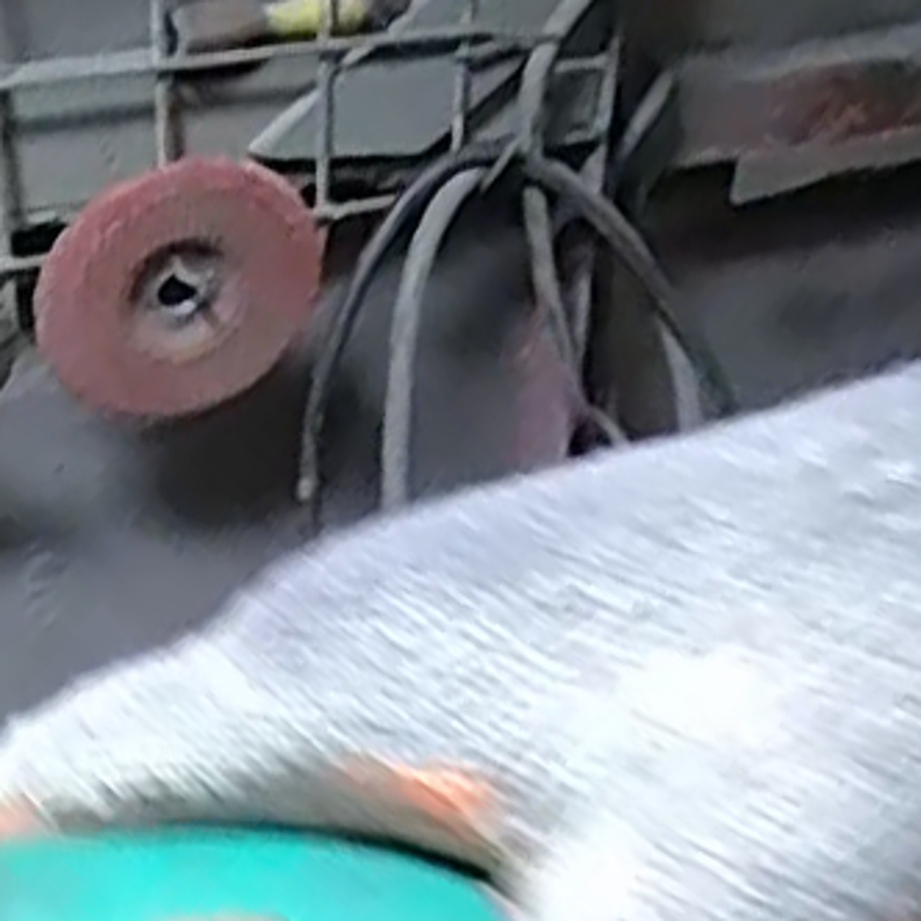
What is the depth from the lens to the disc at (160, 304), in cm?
50.5
